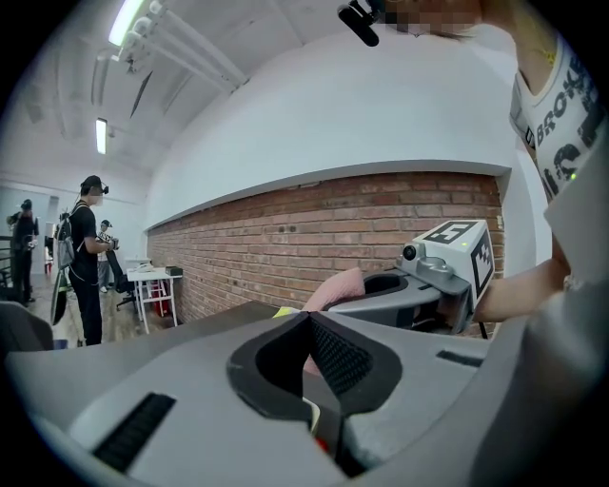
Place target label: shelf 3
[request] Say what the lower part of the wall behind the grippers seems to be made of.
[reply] The lower part of the wall seems to be made of brick.
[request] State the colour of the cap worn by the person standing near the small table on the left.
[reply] The cap is black.
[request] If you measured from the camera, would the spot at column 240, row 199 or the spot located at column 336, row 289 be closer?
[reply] spot located at column 336, row 289
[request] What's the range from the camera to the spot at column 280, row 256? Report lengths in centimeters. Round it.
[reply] 81
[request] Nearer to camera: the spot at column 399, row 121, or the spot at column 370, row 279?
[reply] spot at column 370, row 279
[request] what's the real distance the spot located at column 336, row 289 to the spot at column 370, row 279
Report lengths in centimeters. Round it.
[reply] 5
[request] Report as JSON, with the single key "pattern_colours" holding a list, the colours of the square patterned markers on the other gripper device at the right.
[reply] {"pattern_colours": ["black", "white"]}
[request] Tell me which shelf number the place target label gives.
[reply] The place target label gives shelf 3.
